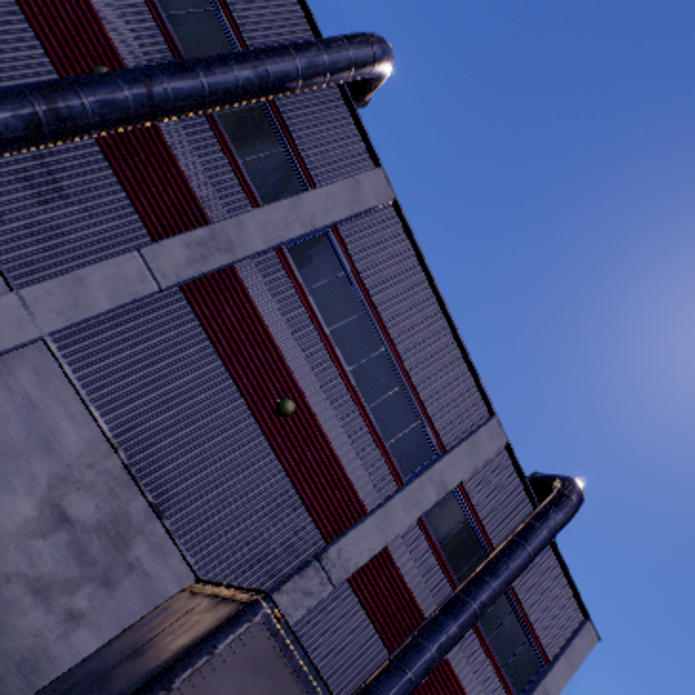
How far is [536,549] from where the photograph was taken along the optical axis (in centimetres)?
1604

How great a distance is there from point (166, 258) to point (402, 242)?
695 centimetres

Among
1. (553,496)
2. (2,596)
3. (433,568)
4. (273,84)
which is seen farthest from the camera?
(553,496)

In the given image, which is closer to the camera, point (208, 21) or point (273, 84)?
point (273, 84)

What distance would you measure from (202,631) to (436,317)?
1354 centimetres

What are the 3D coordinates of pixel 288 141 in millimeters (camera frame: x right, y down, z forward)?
(-1388, -5103, 17021)

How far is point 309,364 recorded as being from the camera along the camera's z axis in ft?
51.9

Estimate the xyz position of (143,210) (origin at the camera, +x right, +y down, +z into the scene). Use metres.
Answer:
(-4.34, -2.83, 14.56)

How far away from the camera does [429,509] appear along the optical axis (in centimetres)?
1692

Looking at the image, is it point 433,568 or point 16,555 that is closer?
point 16,555

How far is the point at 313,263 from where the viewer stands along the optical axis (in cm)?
1672

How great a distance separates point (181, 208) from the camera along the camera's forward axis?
1503 cm

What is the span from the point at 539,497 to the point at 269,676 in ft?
49.1

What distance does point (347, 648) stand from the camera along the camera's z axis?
14481mm

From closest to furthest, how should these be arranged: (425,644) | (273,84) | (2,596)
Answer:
(2,596) < (425,644) < (273,84)

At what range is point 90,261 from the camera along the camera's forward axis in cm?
1369

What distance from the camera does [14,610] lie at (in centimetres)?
1136

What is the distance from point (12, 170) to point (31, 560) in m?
7.56

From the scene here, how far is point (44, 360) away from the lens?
12.8 m

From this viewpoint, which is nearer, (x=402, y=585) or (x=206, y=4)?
(x=402, y=585)

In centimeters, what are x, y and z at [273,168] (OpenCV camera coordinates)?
(-176, -437, 1674)

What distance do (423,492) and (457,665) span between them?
5167 mm

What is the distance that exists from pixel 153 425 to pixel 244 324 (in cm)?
325
